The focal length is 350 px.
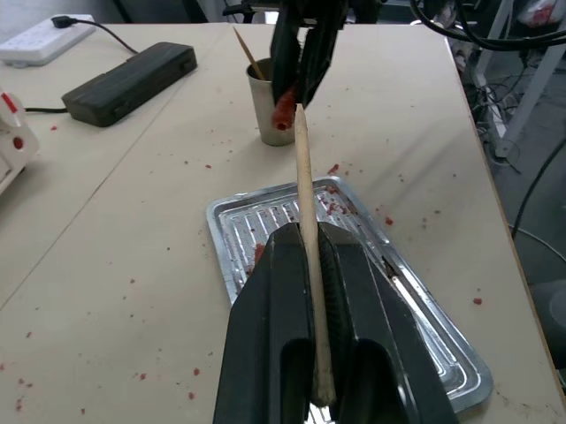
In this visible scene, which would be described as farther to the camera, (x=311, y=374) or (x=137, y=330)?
(x=137, y=330)

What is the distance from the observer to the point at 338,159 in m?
0.386

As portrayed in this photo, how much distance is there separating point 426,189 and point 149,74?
1.361 ft

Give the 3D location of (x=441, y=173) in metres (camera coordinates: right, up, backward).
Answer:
(0.166, 0.041, -0.361)

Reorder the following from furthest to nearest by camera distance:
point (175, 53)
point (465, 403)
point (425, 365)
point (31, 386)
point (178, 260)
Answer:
point (175, 53)
point (178, 260)
point (31, 386)
point (465, 403)
point (425, 365)

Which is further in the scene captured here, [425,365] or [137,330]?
[137,330]

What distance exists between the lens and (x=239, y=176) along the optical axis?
375 millimetres

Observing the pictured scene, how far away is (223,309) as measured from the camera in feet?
0.856

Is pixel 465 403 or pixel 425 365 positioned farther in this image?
pixel 465 403

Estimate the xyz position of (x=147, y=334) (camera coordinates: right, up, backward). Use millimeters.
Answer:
(-98, -89, -252)

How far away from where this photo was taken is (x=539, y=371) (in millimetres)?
217

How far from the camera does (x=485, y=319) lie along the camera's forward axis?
0.799 ft

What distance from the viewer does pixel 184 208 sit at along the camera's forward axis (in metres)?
0.344

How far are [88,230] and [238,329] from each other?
32.2cm

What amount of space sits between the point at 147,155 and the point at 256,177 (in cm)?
14.5

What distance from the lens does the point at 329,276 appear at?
0.074 meters

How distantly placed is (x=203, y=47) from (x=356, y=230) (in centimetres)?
52.5

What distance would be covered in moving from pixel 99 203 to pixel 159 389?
8.34 inches

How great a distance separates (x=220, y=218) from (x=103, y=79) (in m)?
0.334

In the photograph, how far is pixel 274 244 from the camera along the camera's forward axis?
3.09 inches

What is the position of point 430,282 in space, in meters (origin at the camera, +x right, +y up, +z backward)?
(0.115, -0.054, -0.269)

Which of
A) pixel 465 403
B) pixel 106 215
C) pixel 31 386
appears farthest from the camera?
pixel 106 215

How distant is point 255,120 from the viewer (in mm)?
456
